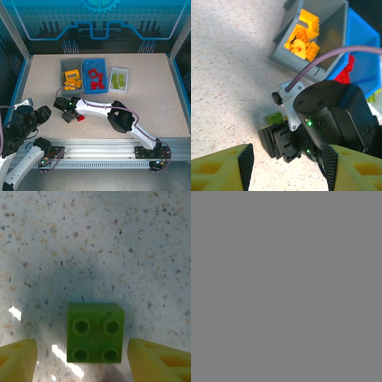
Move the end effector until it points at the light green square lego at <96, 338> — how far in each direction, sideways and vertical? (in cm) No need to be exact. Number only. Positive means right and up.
[1, 1]
